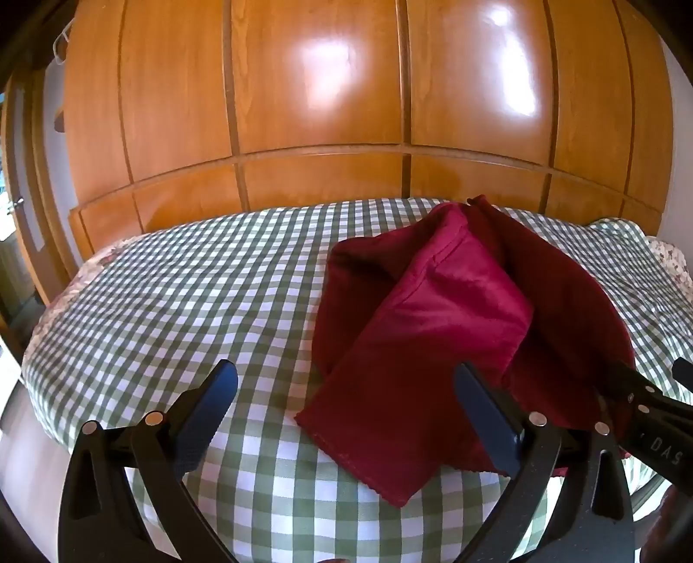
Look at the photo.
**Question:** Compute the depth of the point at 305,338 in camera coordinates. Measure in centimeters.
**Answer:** 25.7 centimeters.

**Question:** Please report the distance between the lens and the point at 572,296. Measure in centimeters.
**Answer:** 17.9 centimeters.

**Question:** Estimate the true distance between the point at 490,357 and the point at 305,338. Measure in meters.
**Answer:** 0.171 meters.

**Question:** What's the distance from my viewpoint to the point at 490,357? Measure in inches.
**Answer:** 7.5 inches.

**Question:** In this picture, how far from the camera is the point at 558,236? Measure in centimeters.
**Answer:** 42.8 centimeters.

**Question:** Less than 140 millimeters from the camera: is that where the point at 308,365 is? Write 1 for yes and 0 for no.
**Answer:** 0

